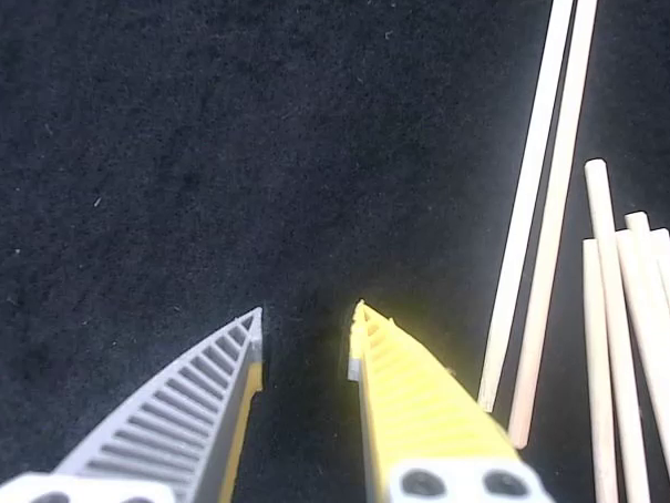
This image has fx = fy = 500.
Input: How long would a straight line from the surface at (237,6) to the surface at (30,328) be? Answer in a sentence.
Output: My estimate is 11.8 centimeters.
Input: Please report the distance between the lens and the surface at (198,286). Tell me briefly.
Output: Roughly 14.9 centimeters.
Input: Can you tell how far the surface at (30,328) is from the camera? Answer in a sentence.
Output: I'd estimate 14.5 centimeters.
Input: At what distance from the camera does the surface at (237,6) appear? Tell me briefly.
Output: Approximately 16.1 centimeters.
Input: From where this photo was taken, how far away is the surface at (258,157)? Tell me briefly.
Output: 15.5 centimeters or so.
